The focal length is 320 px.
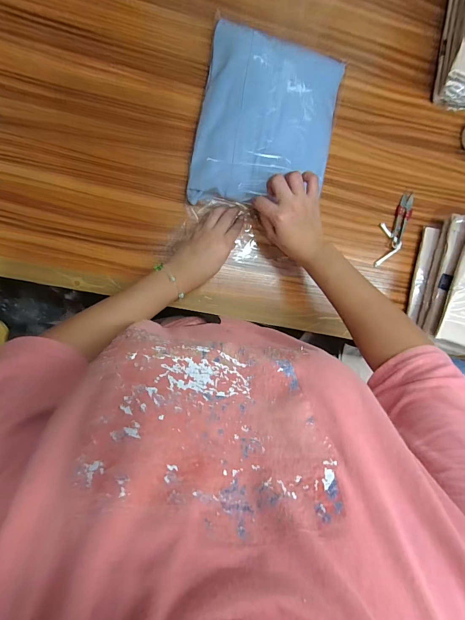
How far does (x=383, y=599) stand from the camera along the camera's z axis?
0.139 meters

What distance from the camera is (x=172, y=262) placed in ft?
1.413

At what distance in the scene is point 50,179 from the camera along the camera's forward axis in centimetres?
46.0

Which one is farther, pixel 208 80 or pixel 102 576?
pixel 208 80

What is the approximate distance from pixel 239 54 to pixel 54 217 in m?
0.359

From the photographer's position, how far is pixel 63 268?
0.471 metres

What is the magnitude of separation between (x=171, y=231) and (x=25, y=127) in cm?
24.8

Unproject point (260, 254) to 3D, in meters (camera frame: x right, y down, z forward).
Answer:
(0.047, -0.092, 0.521)

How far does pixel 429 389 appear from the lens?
30.7 centimetres

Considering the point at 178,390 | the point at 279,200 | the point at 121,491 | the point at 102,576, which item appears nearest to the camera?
the point at 102,576

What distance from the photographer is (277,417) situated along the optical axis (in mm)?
219

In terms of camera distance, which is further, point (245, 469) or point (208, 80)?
point (208, 80)

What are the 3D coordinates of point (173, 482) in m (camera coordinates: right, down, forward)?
(-0.032, 0.092, 0.169)

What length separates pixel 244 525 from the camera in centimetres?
16.3

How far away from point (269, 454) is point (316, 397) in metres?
0.054

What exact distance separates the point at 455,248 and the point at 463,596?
0.489 m

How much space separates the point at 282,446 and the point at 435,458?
0.137 m

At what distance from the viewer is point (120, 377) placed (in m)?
0.210

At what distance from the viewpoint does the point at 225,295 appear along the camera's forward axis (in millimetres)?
511

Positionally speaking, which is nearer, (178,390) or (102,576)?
(102,576)

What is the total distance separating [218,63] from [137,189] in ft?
0.721

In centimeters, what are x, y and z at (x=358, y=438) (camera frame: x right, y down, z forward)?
(8.2, 8.3, 20.4)

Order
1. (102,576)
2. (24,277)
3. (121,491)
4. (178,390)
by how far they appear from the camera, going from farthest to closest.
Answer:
(24,277) > (178,390) > (121,491) > (102,576)
